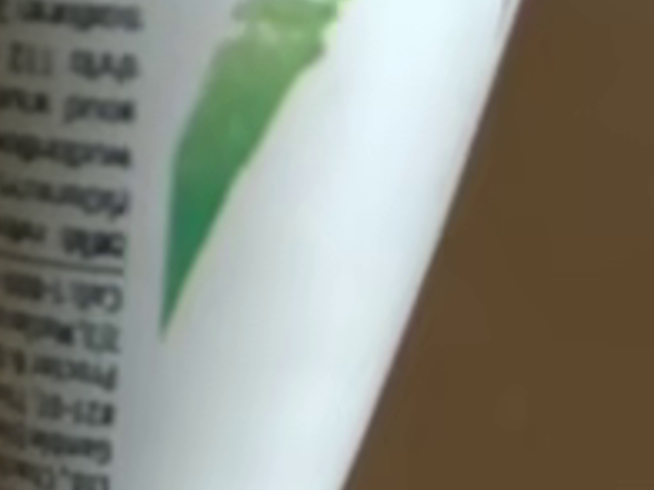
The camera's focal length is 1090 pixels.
The camera sees pixel (612,291) at a depth of 0.318 m.
The z-distance from the camera to pixel (495,451) is 0.384 m.
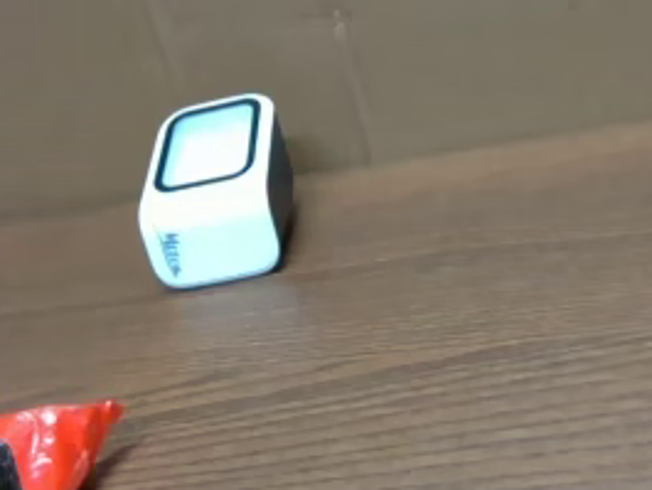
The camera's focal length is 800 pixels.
The camera sees pixel (382,62) at a depth of 0.625 m.
The z-distance from the camera to pixel (626,488) is 0.311 m.
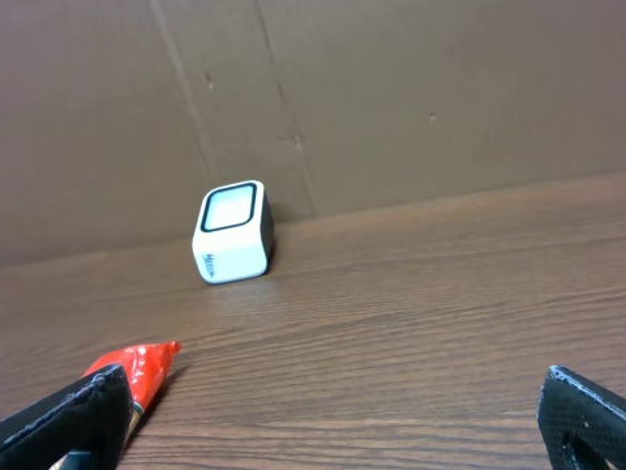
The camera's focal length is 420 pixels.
The camera sees pixel (205,269) at a depth of 0.544 m.
The z-distance from the camera to pixel (461,92) is 0.548 m.
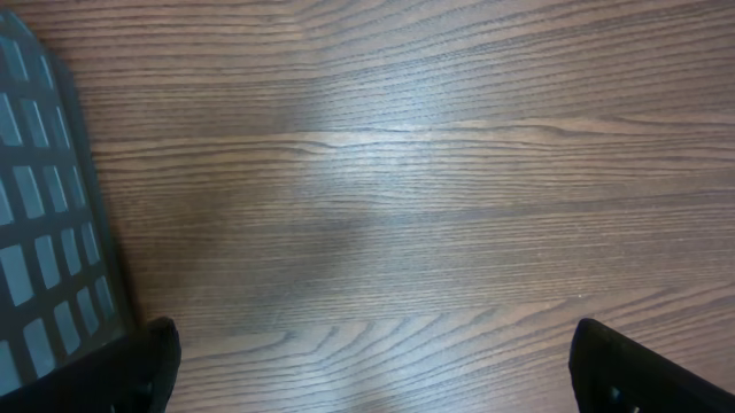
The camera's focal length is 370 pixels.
The camera sees pixel (347,174) at a depth of 0.298 m.
The z-distance from the camera to pixel (640,22) is 0.314 m.
